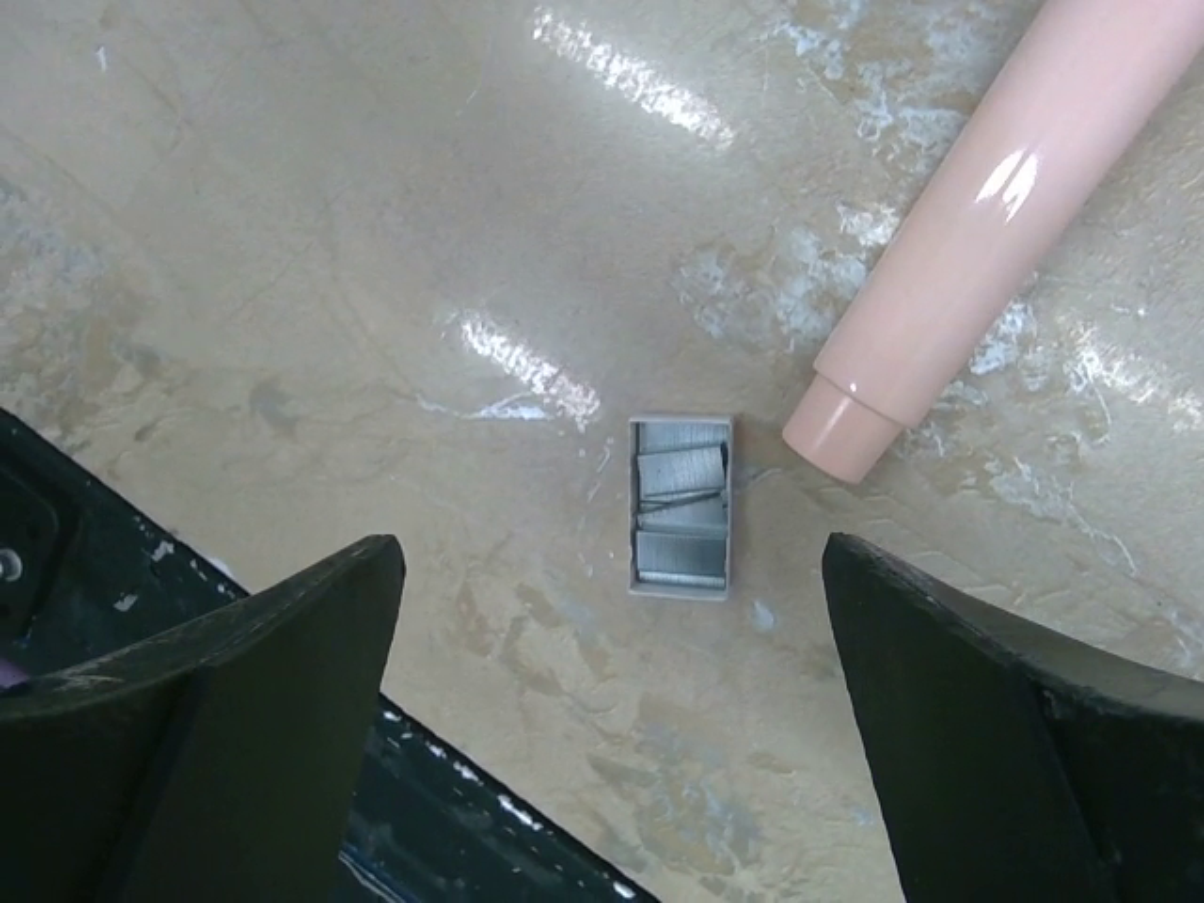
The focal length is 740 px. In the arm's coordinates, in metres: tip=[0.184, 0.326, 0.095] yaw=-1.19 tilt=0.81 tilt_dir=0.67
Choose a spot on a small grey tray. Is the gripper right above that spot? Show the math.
Small grey tray: at (680, 456)
Spot straight below the gripper: (681, 499)
Offset right in the picture ≈ 0.000 m
Offset up in the picture ≈ 0.013 m
Picture right, in the arm's axes = (cos(yaw), sin(yaw)) = (cos(-1.19), sin(-1.19)) = (0.372, -0.928)
Picture up, in the arm's axes = (-sin(yaw), cos(yaw)) = (0.928, 0.372)
Move = offset right × picture right + offset up × picture up = 0.000 × (0.372, -0.928) + 0.013 × (0.928, 0.372) = (0.012, 0.005) m
Goal = tip + move = (0.184, 0.326) + (0.012, 0.005) = (0.196, 0.331) m
Distance to move = √(0.012² + 0.005²) = 0.013 m
Lined up (within 0.02 m)? 0.013 < 0.02, so yes
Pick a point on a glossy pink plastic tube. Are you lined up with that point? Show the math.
Glossy pink plastic tube: at (1093, 66)
Spot straight below the gripper: (681, 499)
Offset right in the picture ≈ 0.093 m
Offset up in the picture ≈ 0.102 m
Picture right, in the arm's axes = (cos(yaw), sin(yaw)) = (cos(-1.19), sin(-1.19)) = (0.372, -0.928)
Picture up, in the arm's axes = (-sin(yaw), cos(yaw)) = (0.928, 0.372)
Move = offset right × picture right + offset up × picture up = 0.093 × (0.372, -0.928) + 0.102 × (0.928, 0.372) = (0.129, -0.048) m
Goal = tip + move = (0.184, 0.326) + (0.129, -0.048) = (0.313, 0.278) m
Distance to move = √(0.129² + (-0.048)²) = 0.138 m
Lined up (within 0.02 m)? 0.138 ≥ 0.02, so no
